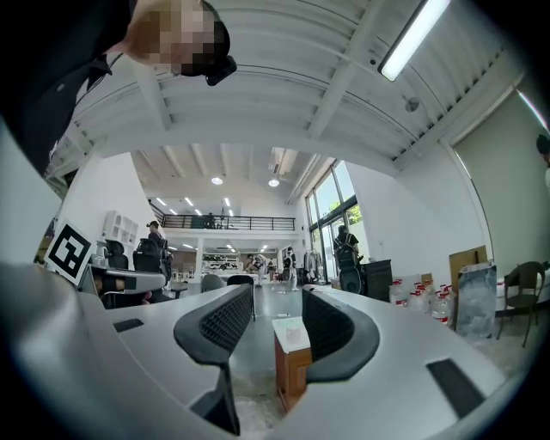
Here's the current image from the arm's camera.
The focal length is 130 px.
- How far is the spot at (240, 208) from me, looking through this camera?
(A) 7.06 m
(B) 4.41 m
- (A)
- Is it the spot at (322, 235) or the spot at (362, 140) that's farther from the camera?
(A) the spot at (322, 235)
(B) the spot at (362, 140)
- (A)
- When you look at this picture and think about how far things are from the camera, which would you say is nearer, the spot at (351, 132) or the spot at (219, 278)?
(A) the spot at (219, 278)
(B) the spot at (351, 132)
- (B)
